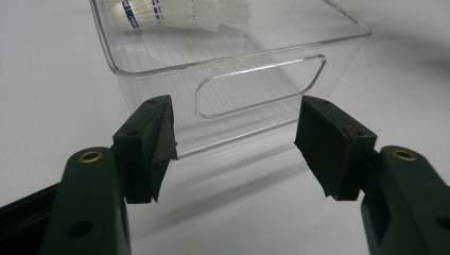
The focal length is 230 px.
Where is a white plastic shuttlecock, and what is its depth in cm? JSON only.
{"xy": [192, 14], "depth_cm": 26.0}
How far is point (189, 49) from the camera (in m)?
0.242
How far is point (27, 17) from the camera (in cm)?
24.5
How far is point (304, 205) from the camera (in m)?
0.150
